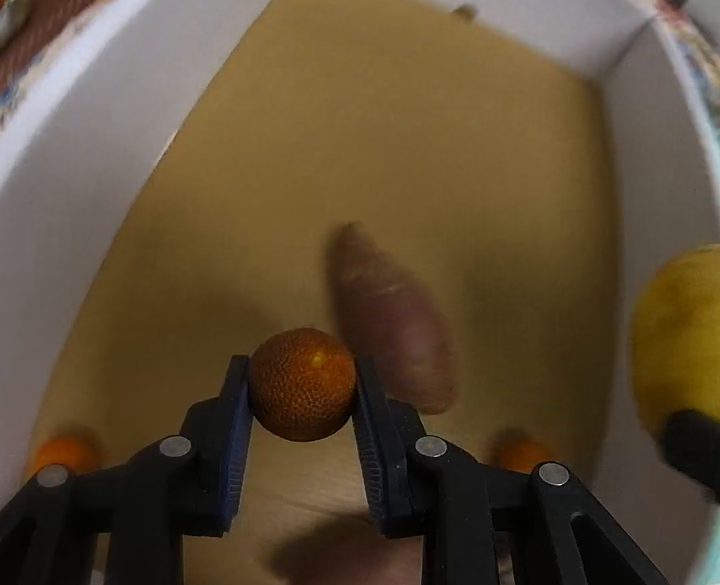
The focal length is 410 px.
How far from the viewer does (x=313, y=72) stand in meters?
0.228

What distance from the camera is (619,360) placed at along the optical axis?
21.3 cm

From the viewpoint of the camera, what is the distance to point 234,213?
0.629 feet

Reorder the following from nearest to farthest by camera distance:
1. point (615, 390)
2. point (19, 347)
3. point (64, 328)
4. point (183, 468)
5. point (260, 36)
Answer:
point (183, 468), point (19, 347), point (64, 328), point (615, 390), point (260, 36)

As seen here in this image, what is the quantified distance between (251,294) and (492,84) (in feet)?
0.728

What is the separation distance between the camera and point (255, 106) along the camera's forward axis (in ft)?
0.694

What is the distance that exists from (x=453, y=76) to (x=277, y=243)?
0.175m

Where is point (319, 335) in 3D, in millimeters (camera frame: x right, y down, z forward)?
(-11, 12, 110)

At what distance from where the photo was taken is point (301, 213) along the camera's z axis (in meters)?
0.200

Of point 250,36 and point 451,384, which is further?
point 250,36

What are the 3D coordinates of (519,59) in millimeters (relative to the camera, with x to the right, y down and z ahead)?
(136, -182, 276)

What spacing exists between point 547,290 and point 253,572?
0.210 meters

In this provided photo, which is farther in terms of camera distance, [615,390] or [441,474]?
[615,390]

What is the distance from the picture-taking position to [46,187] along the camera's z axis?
107 mm

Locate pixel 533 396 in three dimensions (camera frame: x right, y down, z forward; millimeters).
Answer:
(94, 56, 203)

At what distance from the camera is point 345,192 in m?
0.209

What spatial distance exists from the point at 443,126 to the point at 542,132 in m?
0.082

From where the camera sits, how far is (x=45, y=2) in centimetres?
29.3

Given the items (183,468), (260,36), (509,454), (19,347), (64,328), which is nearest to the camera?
(183,468)

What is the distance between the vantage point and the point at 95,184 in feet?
0.456

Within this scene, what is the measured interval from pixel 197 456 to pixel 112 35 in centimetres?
13.9

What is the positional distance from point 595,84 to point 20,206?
0.411 meters
